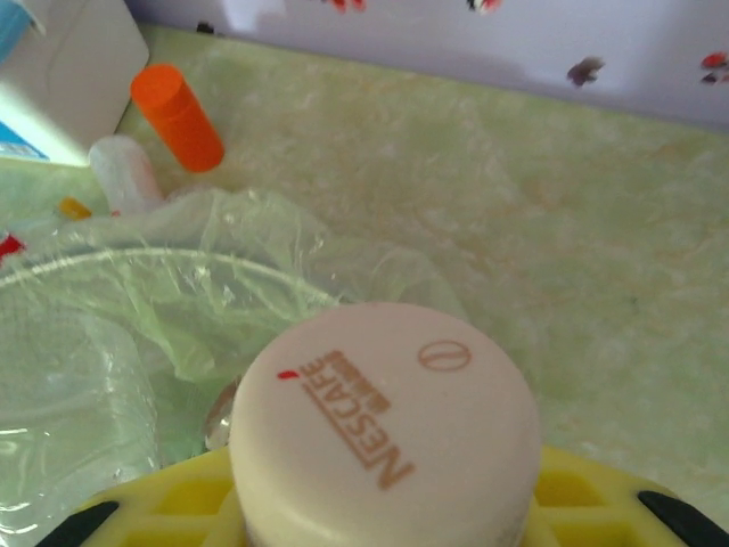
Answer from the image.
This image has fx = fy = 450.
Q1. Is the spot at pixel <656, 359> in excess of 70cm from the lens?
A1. no

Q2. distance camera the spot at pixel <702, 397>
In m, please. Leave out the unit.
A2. 0.387

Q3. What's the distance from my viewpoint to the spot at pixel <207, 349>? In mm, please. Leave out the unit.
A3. 228

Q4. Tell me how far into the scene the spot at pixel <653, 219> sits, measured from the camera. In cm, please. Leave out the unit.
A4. 44.9

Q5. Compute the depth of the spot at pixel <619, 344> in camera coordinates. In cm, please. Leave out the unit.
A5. 40.8

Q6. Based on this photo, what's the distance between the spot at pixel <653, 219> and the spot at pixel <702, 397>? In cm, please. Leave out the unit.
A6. 17.6

